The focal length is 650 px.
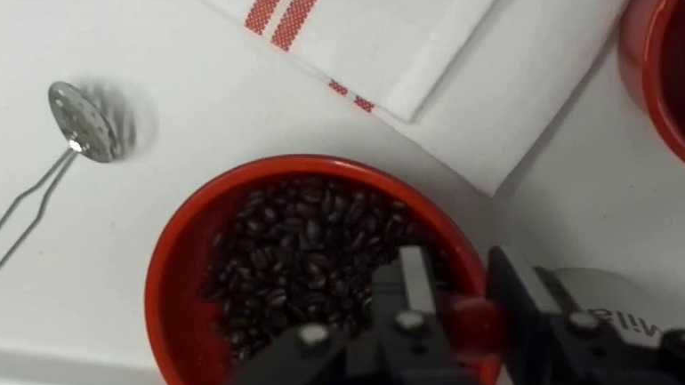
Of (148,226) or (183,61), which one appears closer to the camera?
(183,61)

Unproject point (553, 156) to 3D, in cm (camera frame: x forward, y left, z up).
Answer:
(30.1, -9.7, 1.6)

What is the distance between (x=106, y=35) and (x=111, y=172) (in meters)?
0.072

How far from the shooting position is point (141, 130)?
0.344 meters

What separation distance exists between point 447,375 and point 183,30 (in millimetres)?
266

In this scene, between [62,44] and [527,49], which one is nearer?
[527,49]

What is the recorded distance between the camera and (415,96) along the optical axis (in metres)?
0.298

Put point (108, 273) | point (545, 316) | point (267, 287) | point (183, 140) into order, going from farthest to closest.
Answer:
1. point (108, 273)
2. point (183, 140)
3. point (267, 287)
4. point (545, 316)

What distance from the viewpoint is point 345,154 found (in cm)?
32.3

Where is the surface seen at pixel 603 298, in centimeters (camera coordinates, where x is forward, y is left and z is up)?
(28.3, -11.3, -4.6)

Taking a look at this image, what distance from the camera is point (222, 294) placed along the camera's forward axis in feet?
1.048

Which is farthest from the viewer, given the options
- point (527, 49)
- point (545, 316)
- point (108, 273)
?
point (108, 273)

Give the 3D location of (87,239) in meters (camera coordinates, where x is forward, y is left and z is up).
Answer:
(0.370, 0.145, -0.027)

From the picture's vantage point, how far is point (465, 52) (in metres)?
0.292

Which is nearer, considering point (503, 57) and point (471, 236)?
point (503, 57)

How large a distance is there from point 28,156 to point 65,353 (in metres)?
0.123

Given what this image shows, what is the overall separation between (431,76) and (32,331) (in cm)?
28.7

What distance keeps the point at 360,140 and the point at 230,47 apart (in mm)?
78

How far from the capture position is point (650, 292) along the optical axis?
30.8cm

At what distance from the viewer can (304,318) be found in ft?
1.016

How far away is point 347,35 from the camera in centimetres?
29.9

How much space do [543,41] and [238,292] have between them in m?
0.181

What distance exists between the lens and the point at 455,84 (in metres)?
0.296
